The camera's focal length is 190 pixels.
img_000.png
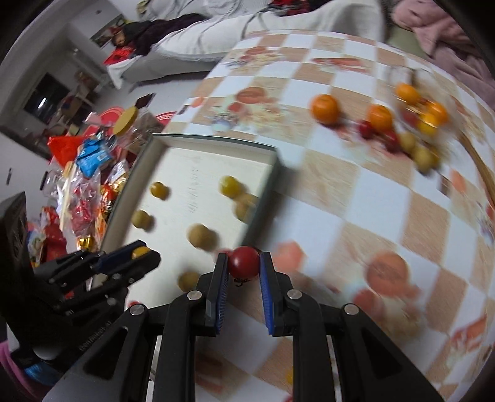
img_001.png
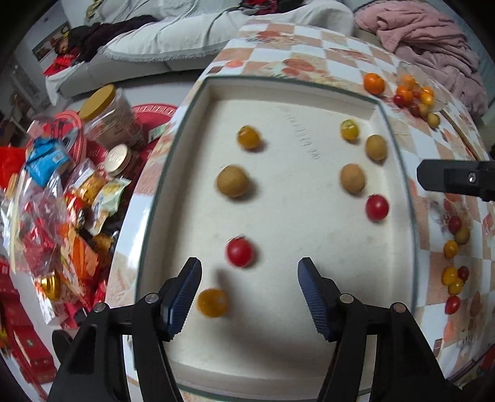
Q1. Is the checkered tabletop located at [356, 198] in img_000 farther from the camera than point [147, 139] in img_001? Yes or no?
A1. no

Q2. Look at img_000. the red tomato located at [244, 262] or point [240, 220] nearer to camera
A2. the red tomato located at [244, 262]

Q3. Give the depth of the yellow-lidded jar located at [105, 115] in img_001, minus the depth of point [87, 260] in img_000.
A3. 15.0 centimetres

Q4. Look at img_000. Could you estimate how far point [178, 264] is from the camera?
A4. 20.9 centimetres

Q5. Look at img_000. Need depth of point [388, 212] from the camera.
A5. 15.0 centimetres

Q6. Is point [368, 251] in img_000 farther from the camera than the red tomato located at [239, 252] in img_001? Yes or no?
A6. yes

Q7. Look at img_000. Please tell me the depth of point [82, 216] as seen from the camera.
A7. 44.6 centimetres

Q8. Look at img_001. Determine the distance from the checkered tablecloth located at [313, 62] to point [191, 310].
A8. 38.2 centimetres

